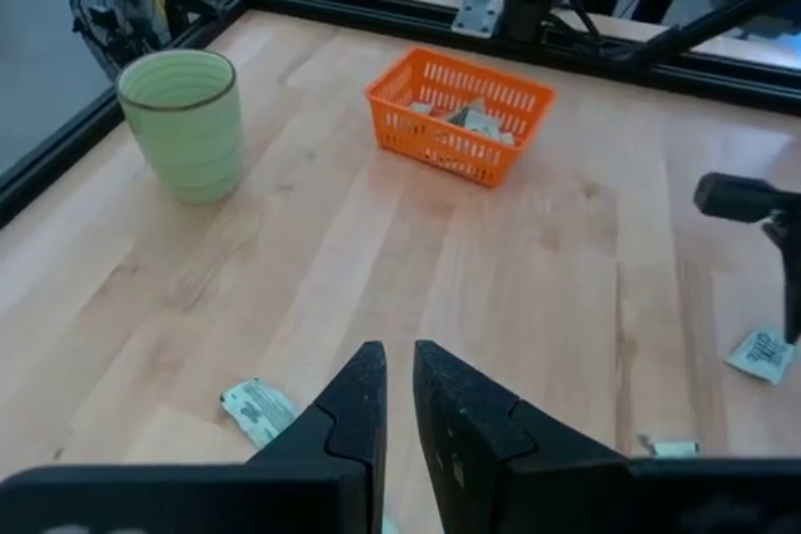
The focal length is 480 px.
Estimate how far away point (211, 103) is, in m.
0.339
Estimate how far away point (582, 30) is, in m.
0.617
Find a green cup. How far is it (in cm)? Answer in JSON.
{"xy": [177, 88], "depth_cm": 38.2}
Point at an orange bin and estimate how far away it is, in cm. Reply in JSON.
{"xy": [430, 79], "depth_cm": 50.0}
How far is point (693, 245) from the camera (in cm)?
40.5
